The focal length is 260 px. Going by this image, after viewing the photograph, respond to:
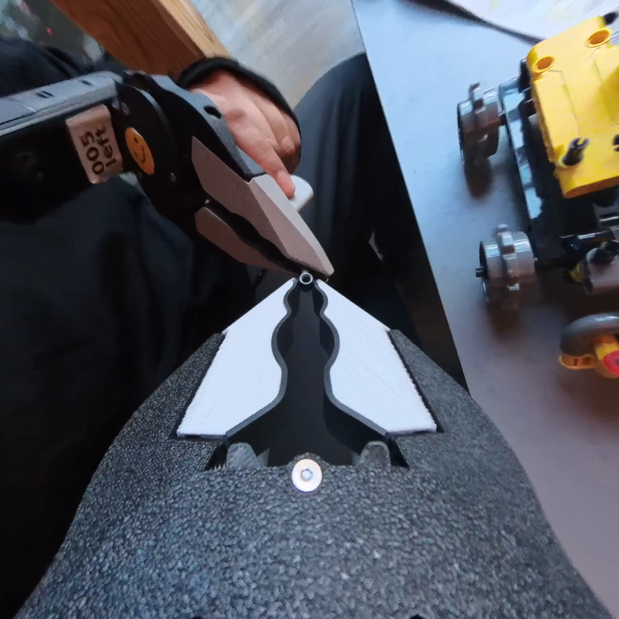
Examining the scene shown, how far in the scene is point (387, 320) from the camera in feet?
1.156

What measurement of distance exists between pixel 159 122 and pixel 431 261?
0.170 m

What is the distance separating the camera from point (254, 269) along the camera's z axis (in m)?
0.327

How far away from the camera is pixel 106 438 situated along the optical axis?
0.635ft

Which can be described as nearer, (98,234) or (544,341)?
(544,341)

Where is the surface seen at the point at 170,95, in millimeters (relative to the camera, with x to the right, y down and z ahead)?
(-69, -107, 130)

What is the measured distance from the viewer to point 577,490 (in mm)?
105

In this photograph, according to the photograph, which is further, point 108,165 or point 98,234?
point 98,234

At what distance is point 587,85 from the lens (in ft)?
0.327

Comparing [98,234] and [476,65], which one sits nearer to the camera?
[476,65]

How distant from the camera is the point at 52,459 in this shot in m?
0.170

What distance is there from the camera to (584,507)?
0.103 metres

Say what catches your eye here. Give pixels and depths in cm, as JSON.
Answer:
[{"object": "grey table", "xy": [418, 117], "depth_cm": 18.1}, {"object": "small grey pin", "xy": [306, 278], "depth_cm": 14.2}]

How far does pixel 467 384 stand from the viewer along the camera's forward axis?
132 mm

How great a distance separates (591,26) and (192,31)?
34.63 inches

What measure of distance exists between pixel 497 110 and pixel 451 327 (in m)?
0.106

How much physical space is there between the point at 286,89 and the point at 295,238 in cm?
174.7

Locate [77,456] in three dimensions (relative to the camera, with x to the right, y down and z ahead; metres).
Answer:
(-0.161, 0.103, 0.181)
